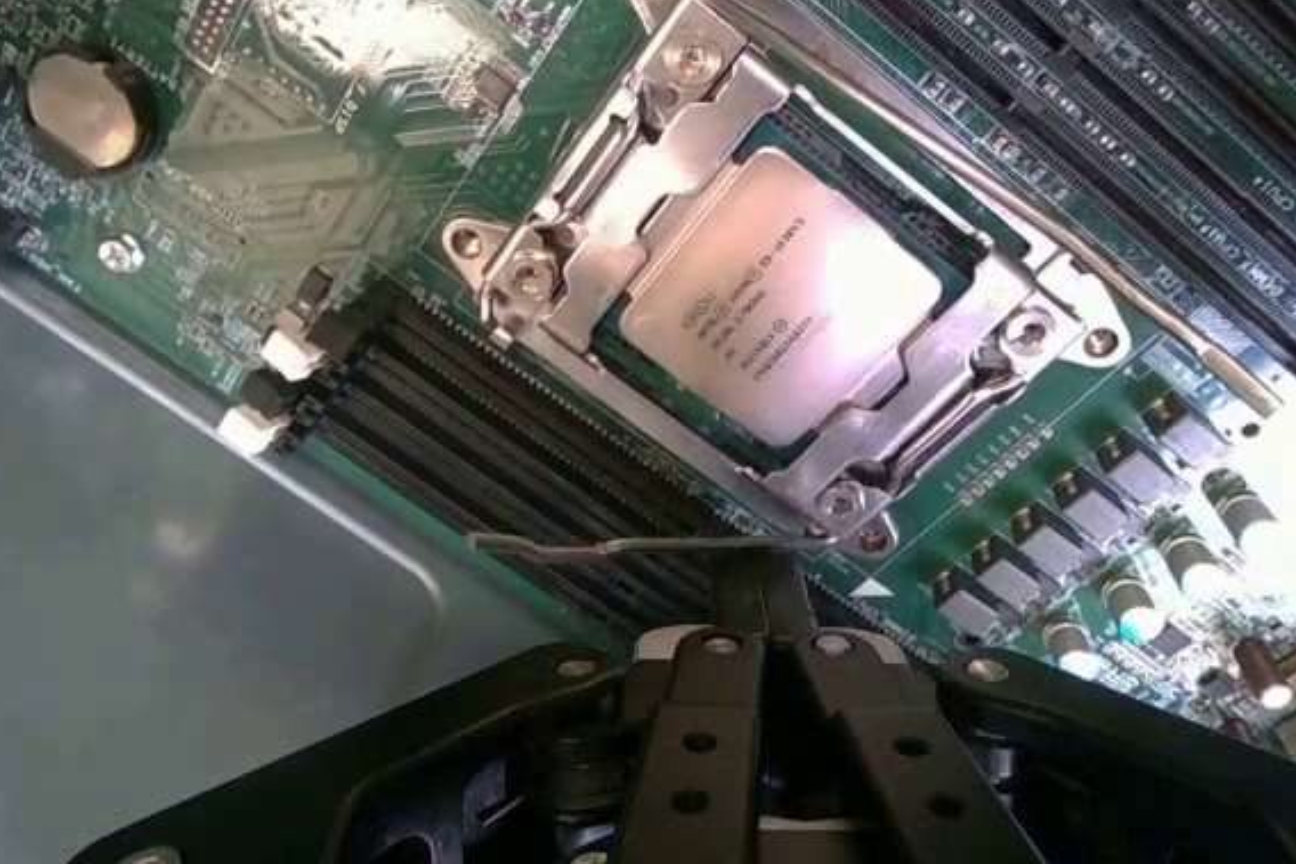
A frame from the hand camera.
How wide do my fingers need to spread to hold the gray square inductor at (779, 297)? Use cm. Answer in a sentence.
The real width of the gray square inductor at (779, 297) is roughly 3.9 centimeters.

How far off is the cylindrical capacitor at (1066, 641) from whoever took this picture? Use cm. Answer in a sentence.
The camera's distance to the cylindrical capacitor at (1066, 641) comes out to 17.1 centimeters.

